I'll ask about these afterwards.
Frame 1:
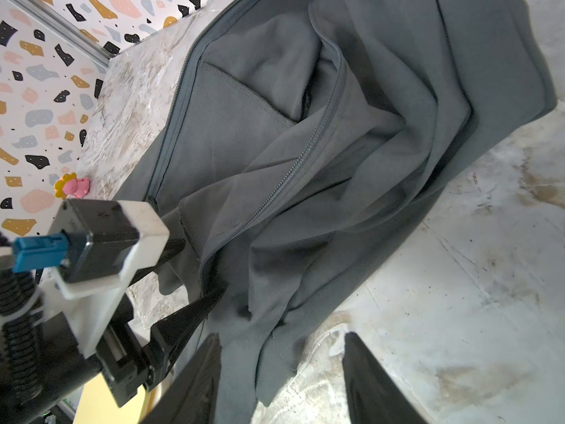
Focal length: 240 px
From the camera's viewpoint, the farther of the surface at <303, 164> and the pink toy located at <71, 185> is the pink toy located at <71, 185>.
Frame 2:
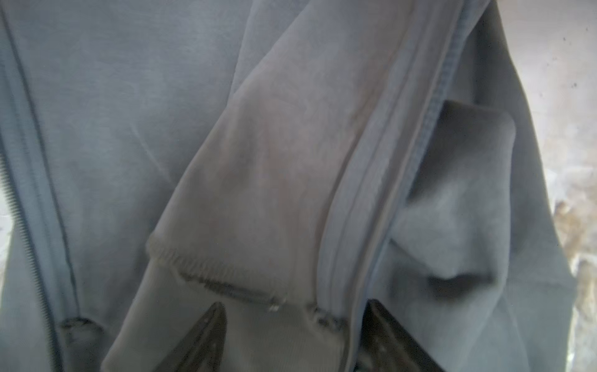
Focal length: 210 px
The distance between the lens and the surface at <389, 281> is 10 centimetres.
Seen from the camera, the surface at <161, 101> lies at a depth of 12 centimetres.
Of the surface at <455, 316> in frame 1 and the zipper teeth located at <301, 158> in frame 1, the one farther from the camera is the surface at <455, 316> in frame 1.
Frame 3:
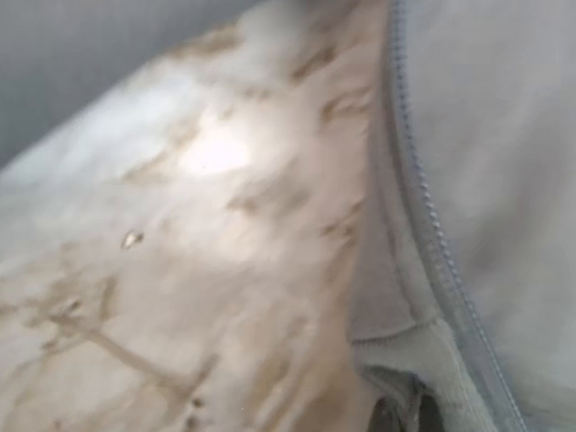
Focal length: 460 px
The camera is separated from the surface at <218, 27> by 13 centimetres.
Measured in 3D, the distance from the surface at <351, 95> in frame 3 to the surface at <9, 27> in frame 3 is 8 centimetres.
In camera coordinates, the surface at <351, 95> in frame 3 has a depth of 13 centimetres.
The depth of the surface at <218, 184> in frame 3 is 12 centimetres.
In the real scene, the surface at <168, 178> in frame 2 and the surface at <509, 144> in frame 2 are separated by 17 centimetres, point to point.
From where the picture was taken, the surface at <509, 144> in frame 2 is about 8 centimetres away.
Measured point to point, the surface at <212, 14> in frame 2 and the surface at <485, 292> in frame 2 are 19 centimetres apart.
